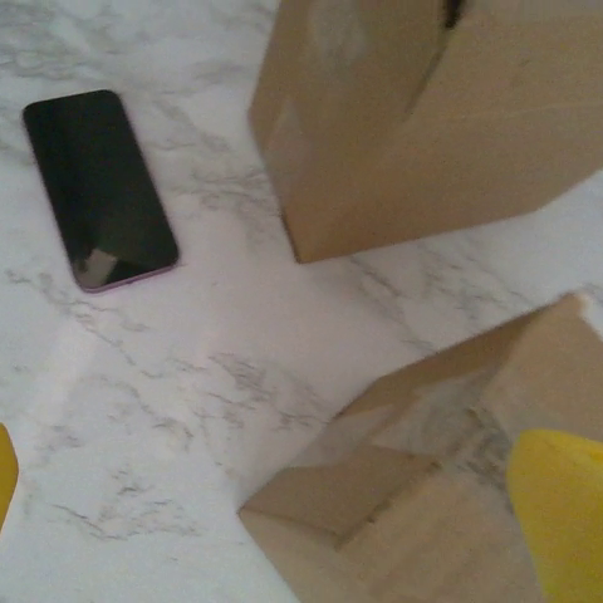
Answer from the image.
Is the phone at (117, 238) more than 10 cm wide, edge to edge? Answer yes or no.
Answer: no
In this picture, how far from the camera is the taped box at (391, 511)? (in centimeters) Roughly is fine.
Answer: 15 cm
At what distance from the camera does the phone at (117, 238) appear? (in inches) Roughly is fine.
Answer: 13 in
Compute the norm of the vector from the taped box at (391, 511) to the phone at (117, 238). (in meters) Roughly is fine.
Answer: 0.25 m
